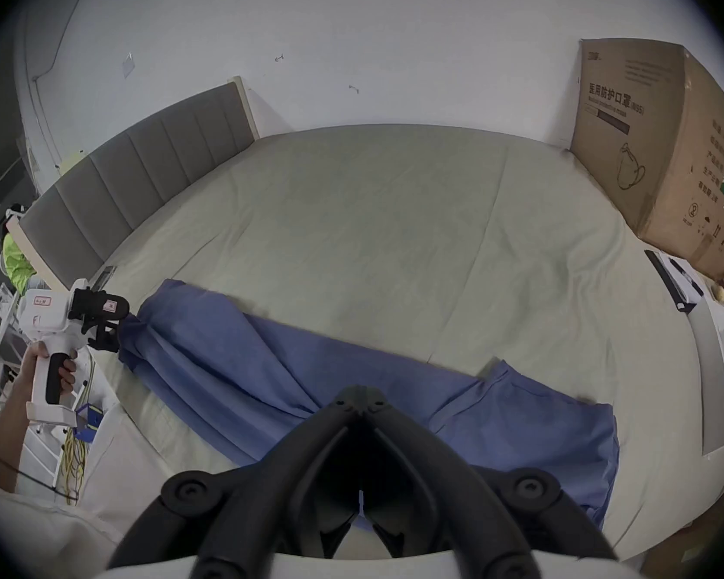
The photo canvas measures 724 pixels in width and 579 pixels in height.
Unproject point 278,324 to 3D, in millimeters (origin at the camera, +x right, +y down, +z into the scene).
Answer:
(-98, 41, 279)

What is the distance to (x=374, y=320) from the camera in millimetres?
278

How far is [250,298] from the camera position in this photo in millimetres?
322

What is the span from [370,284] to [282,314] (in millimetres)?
117

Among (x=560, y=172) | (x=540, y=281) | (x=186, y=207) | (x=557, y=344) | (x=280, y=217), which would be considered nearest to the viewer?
(x=557, y=344)

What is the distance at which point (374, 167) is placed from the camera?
552 mm

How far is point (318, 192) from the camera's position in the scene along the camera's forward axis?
49.7 centimetres

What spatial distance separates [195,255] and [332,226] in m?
0.287

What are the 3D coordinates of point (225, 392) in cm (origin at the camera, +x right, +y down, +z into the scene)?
(-13.9, 10.6, 21.3)

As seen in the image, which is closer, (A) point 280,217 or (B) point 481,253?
(B) point 481,253

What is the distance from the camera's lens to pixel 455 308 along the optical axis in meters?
0.274

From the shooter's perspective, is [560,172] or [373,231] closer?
[373,231]

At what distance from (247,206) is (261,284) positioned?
27.9cm

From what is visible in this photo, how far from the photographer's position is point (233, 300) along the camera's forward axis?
0.324 meters

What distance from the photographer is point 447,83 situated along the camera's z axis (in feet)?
2.243

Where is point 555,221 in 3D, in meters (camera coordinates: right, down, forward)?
(0.364, -0.126, 0.358)

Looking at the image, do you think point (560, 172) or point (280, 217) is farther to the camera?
point (560, 172)

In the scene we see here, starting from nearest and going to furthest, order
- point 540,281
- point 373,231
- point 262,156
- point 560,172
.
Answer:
point 540,281 < point 373,231 < point 560,172 < point 262,156

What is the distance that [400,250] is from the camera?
347mm

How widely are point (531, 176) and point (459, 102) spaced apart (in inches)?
20.04

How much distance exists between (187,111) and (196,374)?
1.067 meters

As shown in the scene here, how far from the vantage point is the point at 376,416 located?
0.080m

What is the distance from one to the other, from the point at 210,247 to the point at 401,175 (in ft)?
1.424
